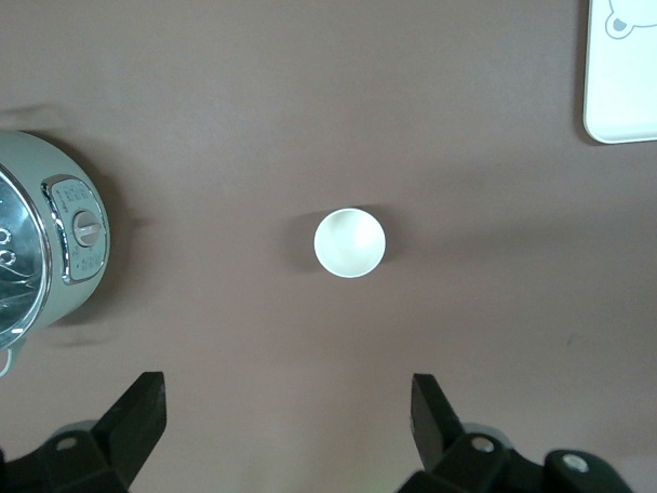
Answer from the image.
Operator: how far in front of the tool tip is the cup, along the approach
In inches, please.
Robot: 14.8 inches ahead.
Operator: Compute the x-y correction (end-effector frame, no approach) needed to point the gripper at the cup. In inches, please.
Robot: About 2.2 inches right and 1.2 inches up.
